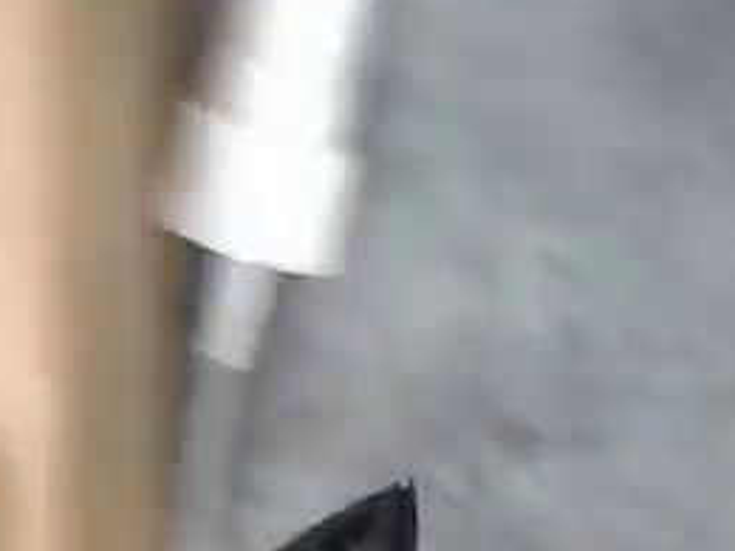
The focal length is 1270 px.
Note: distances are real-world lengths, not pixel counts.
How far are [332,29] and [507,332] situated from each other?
0.166ft

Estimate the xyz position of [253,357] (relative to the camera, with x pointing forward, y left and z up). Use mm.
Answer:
(197, 17, -12)

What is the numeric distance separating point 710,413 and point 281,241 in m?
0.07

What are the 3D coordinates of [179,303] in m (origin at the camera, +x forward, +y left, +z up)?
(0.197, 0.028, -0.004)

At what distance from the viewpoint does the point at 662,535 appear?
19.5 cm

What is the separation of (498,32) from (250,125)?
0.04 metres

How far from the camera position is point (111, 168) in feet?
0.55

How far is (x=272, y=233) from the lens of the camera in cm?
19.1

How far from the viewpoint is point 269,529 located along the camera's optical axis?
0.20 metres

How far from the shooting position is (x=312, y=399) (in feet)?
0.65

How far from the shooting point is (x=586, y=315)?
0.19m

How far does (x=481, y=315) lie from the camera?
19.0 cm

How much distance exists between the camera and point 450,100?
184 mm

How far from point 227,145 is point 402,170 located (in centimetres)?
2.5

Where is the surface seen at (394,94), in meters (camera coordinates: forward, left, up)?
(0.185, -0.004, 0.026)

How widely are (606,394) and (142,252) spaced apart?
7.0cm

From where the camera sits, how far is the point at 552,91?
181mm
